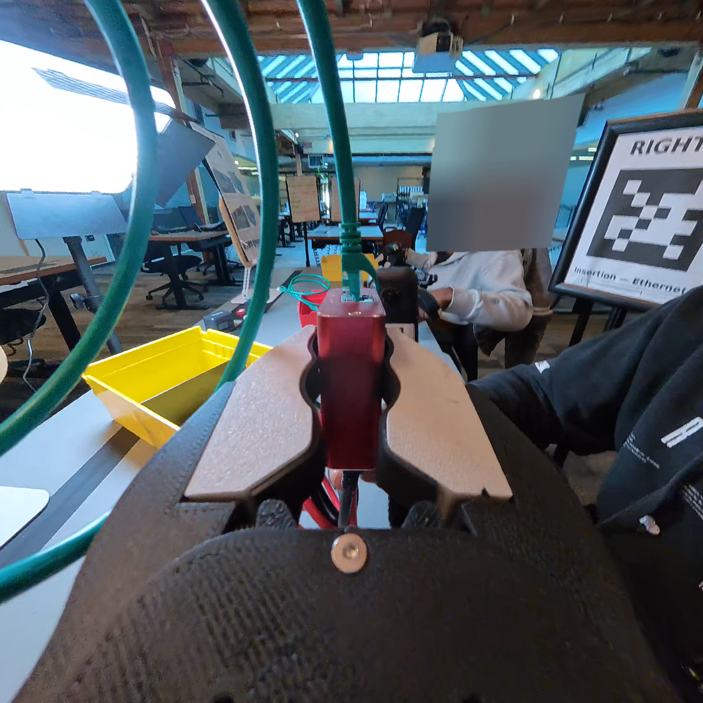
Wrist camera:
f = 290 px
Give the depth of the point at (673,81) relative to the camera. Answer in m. About 4.263 metres from the camera.
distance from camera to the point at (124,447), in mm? 452 millimetres from the camera.
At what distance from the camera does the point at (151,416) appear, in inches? Roughly 14.4 inches.
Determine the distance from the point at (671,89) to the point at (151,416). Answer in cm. The distance is about 735.3 centimetres.
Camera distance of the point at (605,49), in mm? That's 4289 millimetres.
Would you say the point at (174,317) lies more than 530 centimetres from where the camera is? Nope
